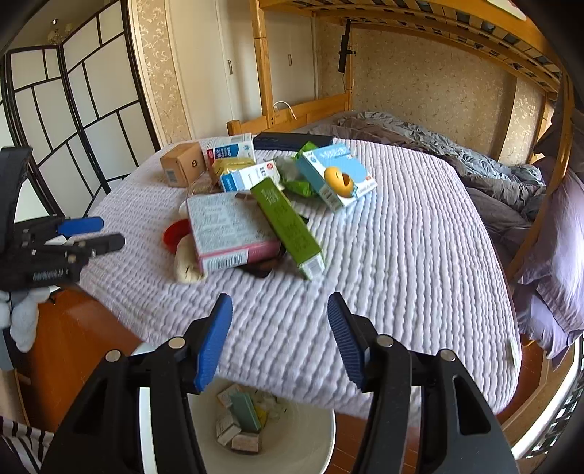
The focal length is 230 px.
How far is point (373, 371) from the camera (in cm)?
6.3
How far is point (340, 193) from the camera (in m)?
0.23
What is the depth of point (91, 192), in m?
1.25
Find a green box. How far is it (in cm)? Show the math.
Location: (288, 226)
Edge pixels: (277, 236), (302, 220)
Size in the image = √((302 − 277)² + (236 − 220)²) = 30 px
Actual size ≈ 2.4 cm
Distance = focal length × actual size / size in the image = 230 × 2.4 / 30 = 18.4 cm
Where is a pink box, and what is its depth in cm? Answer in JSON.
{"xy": [228, 230], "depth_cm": 19.8}
